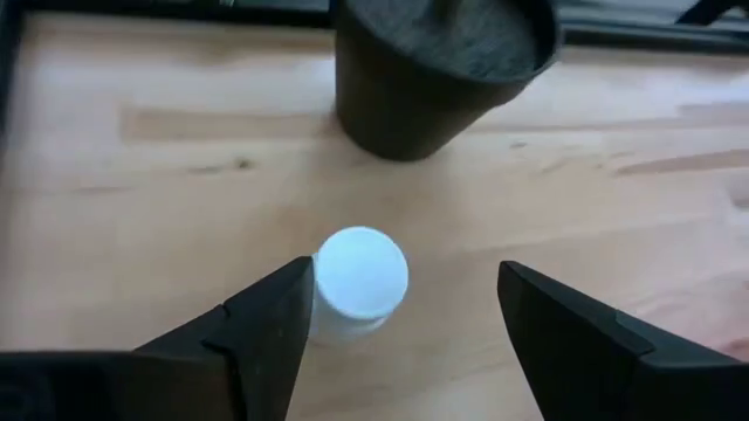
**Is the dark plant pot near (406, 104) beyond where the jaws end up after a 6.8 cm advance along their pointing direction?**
yes

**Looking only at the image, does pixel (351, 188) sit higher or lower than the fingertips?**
higher

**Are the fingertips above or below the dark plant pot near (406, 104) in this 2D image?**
below

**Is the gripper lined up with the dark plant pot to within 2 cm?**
no

